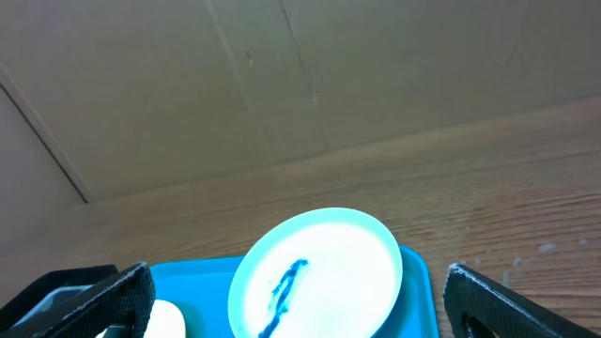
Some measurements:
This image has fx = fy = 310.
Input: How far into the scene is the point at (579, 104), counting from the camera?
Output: roughly 48.0 cm
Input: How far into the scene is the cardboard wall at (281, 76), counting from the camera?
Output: roughly 61.3 cm
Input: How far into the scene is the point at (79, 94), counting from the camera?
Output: roughly 76.6 cm
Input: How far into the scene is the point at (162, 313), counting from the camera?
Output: roughly 36.3 cm
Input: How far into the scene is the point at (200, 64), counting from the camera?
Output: roughly 64.5 cm
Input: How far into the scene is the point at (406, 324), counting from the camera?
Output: roughly 25.7 cm
